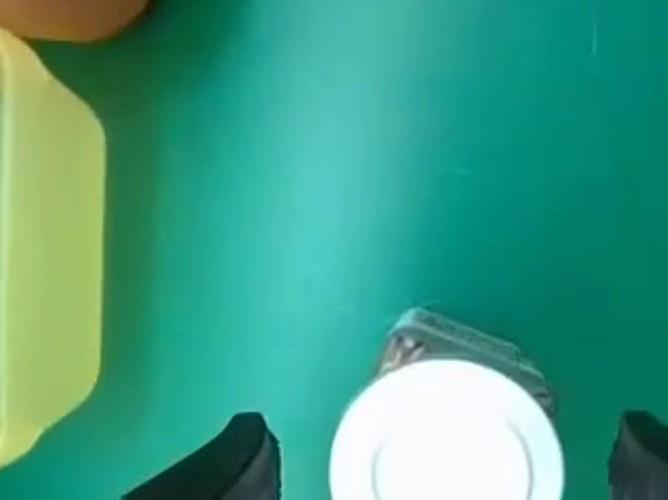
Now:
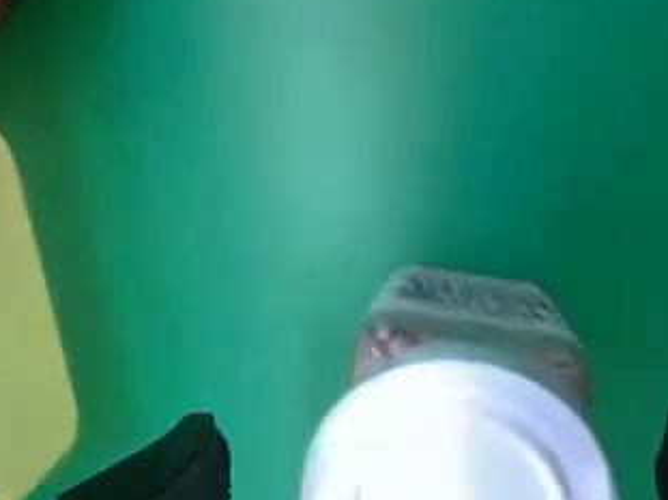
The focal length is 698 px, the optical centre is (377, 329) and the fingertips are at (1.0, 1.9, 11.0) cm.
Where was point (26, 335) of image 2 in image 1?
[79, 291]
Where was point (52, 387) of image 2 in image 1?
[85, 338]
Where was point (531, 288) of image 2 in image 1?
[512, 346]
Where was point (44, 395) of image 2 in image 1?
[80, 349]
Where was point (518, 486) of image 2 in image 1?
[505, 462]
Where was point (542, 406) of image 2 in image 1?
[526, 413]
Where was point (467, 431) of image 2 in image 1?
[474, 421]
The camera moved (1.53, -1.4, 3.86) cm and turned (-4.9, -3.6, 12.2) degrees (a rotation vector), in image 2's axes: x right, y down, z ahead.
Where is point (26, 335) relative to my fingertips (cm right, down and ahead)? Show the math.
In image 1: (79, 291)
Lens distortion: small
With the camera's turn undone = (79, 291) rotated by (4.9, 3.6, -12.2) degrees = (121, 291)
Shift in x = 121 − 26 = 95 px
Pixels from centre = 121 − 377 = -256 px
Depth = (focal length × move right − pixels from centre × move ahead) ÷ shift = (698 × 1.53 − (-256) × 3.86) ÷ 95 = (1067.94 − (-988.16)) ÷ 95 = 2056.1 ÷ 95 = 21.6 cm
Right of the camera = (x − centre x) × depth ÷ focal length = (26 − 377) × 21.6 ÷ 698 = -10.9 cm
Down from the camera = (y − centre y) × depth ÷ focal length = (335 − 329) × 21.6 ÷ 698 = 0.2 cm
From the fingertips = (right, down, depth) − fingertips = (-10.9, 0.2, 21.6) − (1.0, 1.9, 11.0) = (-11.9, -1.7, 10.6) cm
Between the fingers? no
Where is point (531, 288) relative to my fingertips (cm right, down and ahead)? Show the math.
In image 1: (512, 346)
Lens distortion: small
With the camera's turn undone = (512, 346) rotated by (4.9, 3.6, -12.2) degrees = (553, 252)
Shift in y = 252 − 288 = -36 px
Pixels from centre = 252 − 329 = -77 px
Depth = (focal length × move down − pixels from centre × move ahead) ÷ shift = (698 × (-1.4) − (-77) × 3.86) ÷ (-36) = (-977.2 − (-297.22)) ÷ (-36) = -679.98 ÷ (-36) = 18.9 cm
Right of the camera = (x − centre x) × depth ÷ focal length = (531 − 377) × 18.9 ÷ 698 = 4.2 cm
Down from the camera = (y − centre y) × depth ÷ focal length = (288 − 329) × 18.9 ÷ 698 = -1.1 cm
From the fingertips = (right, down, depth) − fingertips = (4.2, -1.1, 18.9) − (1.0, 1.9, 11.0) = (3.2, -3.0, 7.9) cm
Between the fingers? no
